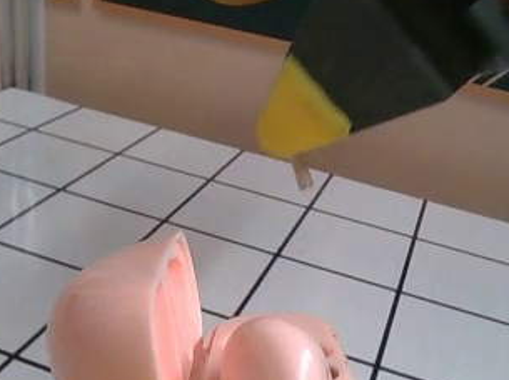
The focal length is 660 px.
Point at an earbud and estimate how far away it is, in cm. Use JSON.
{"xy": [274, 367], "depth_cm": 7.4}
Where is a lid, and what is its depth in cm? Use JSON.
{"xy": [125, 322], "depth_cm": 7.1}
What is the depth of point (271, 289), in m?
0.488
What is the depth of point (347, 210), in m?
0.625
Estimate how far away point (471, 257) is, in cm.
58.0
